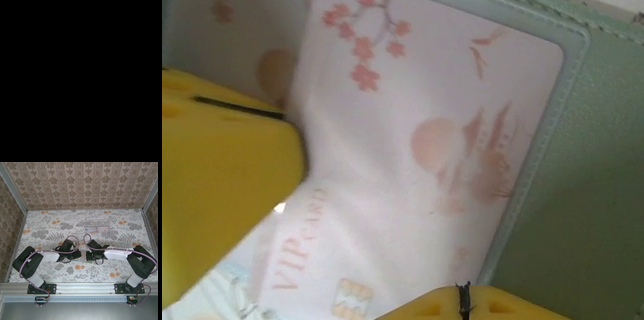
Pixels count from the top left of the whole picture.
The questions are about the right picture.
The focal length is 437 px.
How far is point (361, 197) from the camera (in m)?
0.105
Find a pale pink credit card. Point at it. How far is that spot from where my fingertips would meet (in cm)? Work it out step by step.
Where the fingertips would meet: at (464, 308), depth ≈ 9.3 cm
Pale pink credit card: at (424, 133), depth ≈ 9.8 cm
Forward = object depth − fingertip depth = 9.8 − 9.3 = 0.5 cm
Right of the fingertips ≈ -0.9 cm
Down from the fingertips ≈ -3.8 cm
Straight-line distance = √(forward² + right² + down²) = √(0.5² + (-0.9)² + (-3.8)²) = 3.9 cm
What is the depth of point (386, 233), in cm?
10.5
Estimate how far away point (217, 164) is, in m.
0.078
